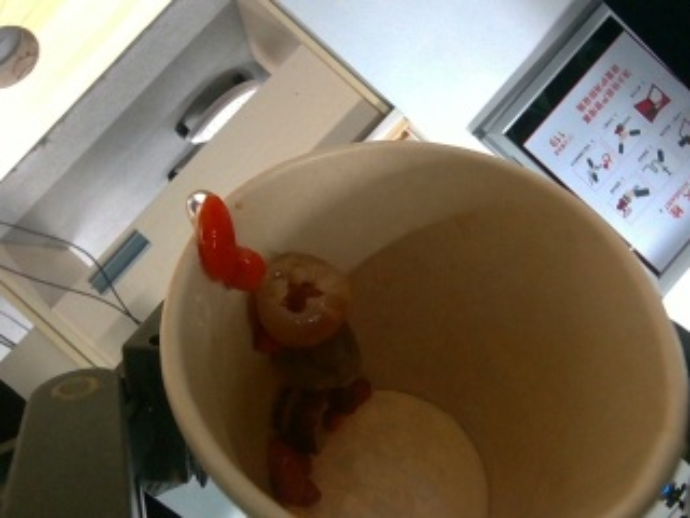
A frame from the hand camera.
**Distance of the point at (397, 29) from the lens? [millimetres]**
1435

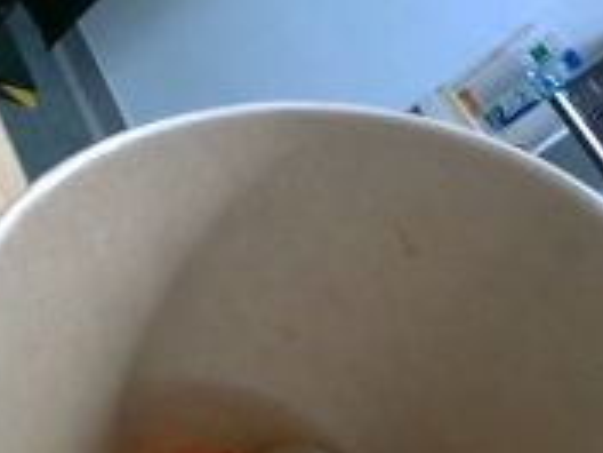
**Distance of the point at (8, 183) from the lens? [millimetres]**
491

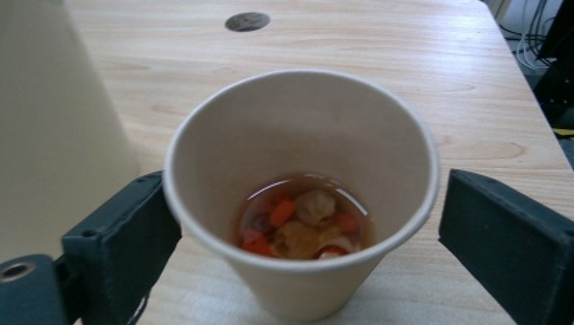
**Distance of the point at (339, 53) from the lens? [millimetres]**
273

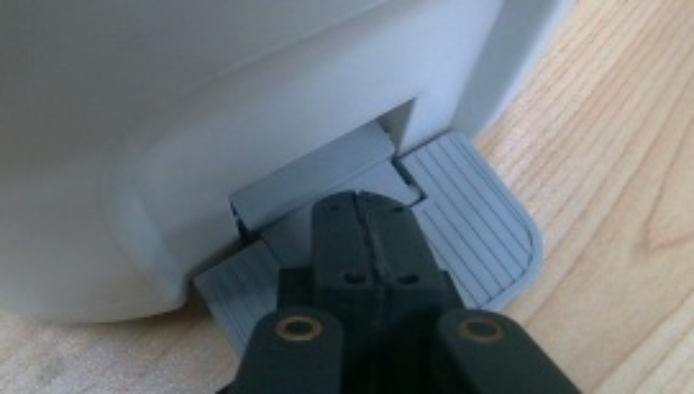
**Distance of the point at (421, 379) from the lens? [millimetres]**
79

